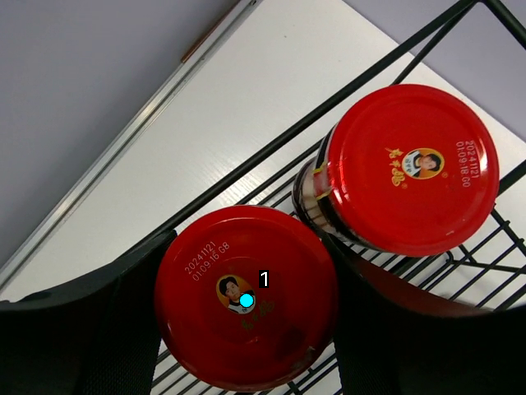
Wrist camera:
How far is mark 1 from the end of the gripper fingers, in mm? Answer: roughly 46 millimetres
